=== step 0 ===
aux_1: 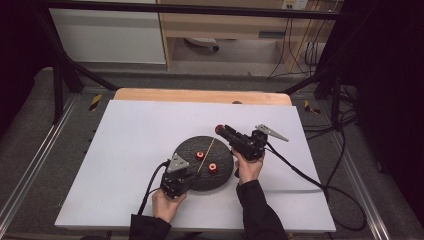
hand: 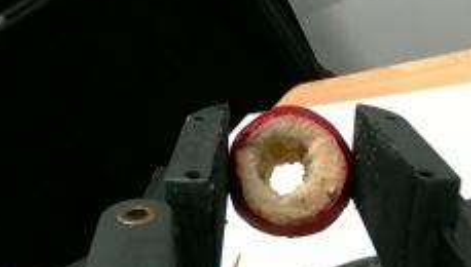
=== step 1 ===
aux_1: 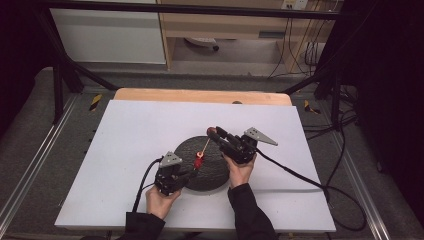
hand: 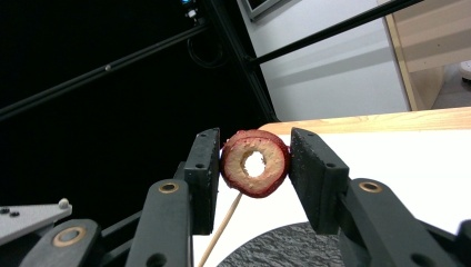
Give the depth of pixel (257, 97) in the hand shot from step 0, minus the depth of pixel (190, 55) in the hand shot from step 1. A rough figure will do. 0.2 m.
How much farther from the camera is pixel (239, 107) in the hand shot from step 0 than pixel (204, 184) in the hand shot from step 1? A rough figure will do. 1.6 m.
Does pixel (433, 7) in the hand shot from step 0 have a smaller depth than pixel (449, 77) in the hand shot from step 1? Yes.
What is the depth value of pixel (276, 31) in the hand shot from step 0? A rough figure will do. ~1.6 m.
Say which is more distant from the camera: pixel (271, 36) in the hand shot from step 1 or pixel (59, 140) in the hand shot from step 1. Pixel (271, 36) in the hand shot from step 1.
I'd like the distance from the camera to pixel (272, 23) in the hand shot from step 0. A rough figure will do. ~1.6 m.
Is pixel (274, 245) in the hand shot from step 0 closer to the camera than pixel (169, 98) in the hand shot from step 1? Yes.
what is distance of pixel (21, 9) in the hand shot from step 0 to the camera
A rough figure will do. ~1.3 m.
